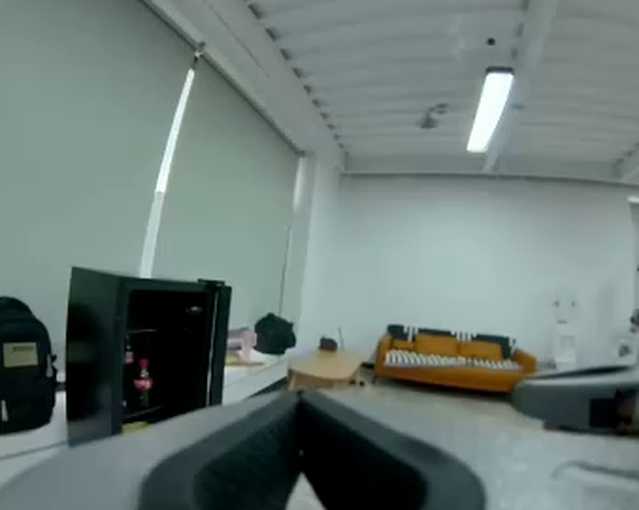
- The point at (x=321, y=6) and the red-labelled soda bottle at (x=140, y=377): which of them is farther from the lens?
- the point at (x=321, y=6)
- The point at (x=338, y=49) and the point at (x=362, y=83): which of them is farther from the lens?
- the point at (x=362, y=83)
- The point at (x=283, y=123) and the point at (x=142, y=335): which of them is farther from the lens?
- the point at (x=283, y=123)
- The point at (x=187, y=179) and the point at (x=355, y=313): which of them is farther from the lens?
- the point at (x=355, y=313)
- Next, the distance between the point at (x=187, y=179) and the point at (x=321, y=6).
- 1.48 metres
